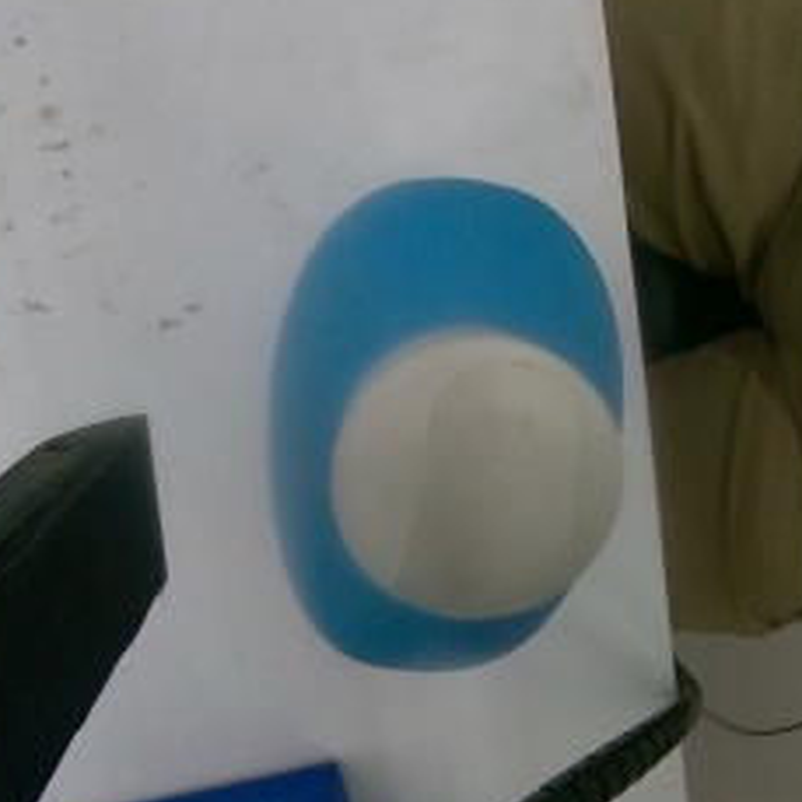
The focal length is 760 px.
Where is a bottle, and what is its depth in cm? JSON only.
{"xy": [443, 257], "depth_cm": 10.1}
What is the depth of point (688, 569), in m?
0.45
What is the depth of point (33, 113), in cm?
24.6
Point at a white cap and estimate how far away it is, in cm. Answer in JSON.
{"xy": [478, 467], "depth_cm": 7.5}
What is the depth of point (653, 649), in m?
0.31
